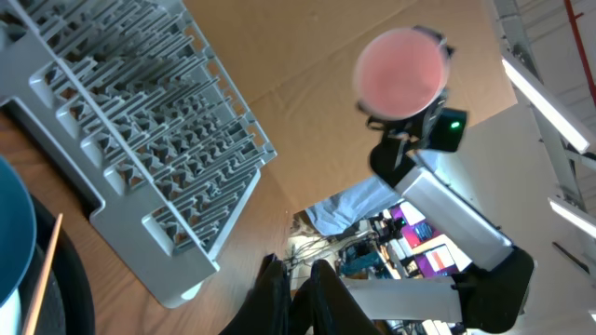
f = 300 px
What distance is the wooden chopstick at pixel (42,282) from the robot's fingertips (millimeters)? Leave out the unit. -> 306
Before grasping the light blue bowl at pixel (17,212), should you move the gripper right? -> nope
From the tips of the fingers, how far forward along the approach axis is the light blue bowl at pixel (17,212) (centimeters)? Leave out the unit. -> 14.9
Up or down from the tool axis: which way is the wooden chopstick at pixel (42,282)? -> down
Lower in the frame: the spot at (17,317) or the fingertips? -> the spot at (17,317)
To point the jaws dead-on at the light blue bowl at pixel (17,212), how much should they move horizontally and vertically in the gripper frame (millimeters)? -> 250 to the left and 80 down
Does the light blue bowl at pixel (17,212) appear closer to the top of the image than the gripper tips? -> yep
